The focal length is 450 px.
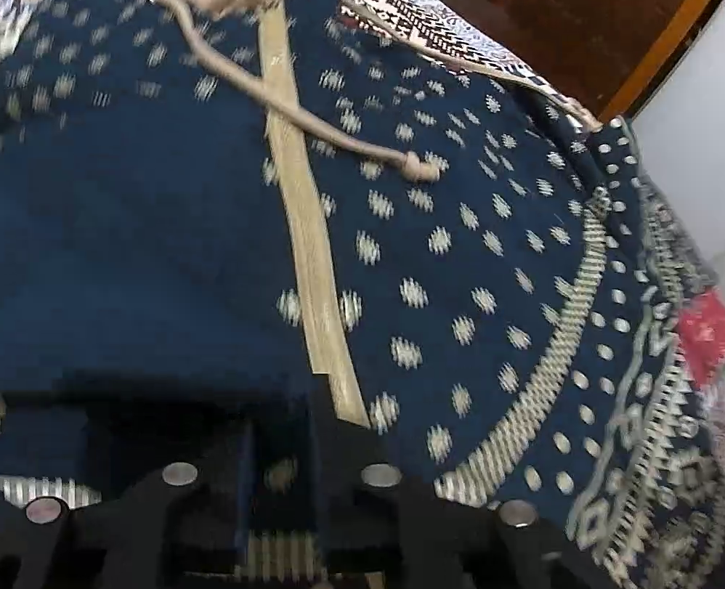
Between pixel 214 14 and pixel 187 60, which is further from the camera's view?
pixel 214 14

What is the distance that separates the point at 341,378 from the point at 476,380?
0.06 meters

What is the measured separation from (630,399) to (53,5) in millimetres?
380

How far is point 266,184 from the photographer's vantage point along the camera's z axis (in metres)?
0.16

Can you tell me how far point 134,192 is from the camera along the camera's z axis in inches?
5.54

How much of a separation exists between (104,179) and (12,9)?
0.708 ft

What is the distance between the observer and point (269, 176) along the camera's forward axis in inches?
6.28

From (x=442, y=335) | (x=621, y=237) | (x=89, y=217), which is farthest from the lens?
(x=621, y=237)

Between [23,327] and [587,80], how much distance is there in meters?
1.95

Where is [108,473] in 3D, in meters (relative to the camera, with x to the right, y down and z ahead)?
(-0.071, 0.053, 0.106)

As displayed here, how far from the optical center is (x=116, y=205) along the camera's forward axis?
0.14m

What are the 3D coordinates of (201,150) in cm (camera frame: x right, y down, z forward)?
(-6.0, -5.5, 15.4)

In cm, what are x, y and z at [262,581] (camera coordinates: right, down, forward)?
(-2.5, 8.4, 10.8)

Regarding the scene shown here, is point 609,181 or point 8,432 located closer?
point 8,432

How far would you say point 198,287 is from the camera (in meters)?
0.14

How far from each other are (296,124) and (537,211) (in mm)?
131

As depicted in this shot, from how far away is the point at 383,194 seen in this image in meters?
0.17

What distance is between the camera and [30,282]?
0.12 m

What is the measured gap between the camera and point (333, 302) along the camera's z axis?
154 mm

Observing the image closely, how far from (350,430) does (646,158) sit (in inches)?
49.23

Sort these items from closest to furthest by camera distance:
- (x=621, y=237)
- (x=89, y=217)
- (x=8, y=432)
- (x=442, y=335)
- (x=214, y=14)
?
(x=8, y=432), (x=89, y=217), (x=442, y=335), (x=214, y=14), (x=621, y=237)

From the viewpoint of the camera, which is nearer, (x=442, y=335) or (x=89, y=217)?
(x=89, y=217)

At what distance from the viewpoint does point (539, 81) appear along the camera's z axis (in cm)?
35.1
